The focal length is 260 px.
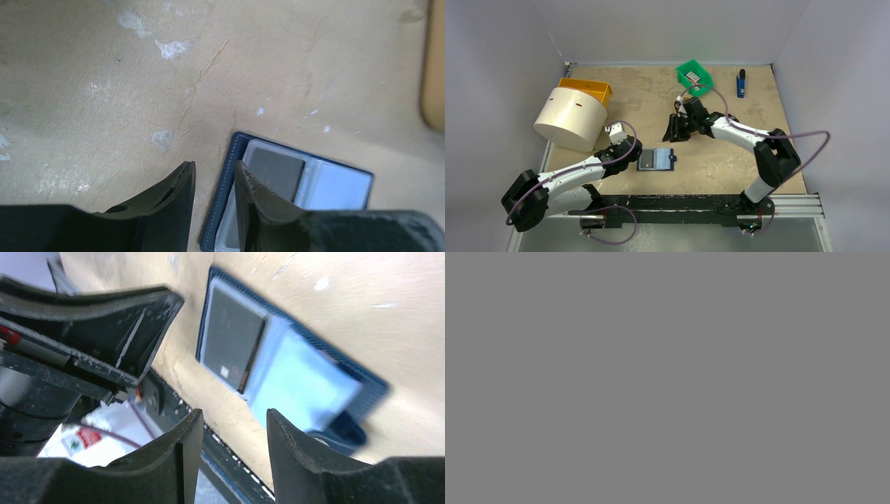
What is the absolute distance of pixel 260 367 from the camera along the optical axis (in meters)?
0.20

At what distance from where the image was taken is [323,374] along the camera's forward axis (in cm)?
15.9

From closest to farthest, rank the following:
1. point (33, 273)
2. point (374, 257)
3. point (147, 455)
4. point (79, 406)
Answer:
point (147, 455)
point (374, 257)
point (79, 406)
point (33, 273)

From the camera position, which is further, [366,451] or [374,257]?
[366,451]

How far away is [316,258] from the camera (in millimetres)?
145

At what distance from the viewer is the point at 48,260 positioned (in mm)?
537

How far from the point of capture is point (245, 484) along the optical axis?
327mm

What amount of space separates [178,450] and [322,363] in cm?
11.0

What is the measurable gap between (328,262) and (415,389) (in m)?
0.09

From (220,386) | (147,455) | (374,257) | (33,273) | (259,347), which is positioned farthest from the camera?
(33,273)

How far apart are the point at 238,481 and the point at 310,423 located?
189 mm

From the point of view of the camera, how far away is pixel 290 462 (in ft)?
0.26

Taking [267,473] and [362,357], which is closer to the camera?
[362,357]

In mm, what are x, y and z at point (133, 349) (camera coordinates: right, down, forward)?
(-72, -22, 210)

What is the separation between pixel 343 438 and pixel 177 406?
26.0 centimetres

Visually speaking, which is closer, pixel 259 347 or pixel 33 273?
pixel 259 347

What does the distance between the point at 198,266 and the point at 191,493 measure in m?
0.18

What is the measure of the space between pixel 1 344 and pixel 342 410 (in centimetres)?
21.0

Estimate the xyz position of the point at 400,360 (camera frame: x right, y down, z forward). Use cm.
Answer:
(9.8, -1.0, 13.4)

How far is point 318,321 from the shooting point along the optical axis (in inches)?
6.35

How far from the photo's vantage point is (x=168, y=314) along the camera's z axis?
0.703ft

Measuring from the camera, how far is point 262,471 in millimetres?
290

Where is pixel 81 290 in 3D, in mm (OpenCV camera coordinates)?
(-256, -159, 482)
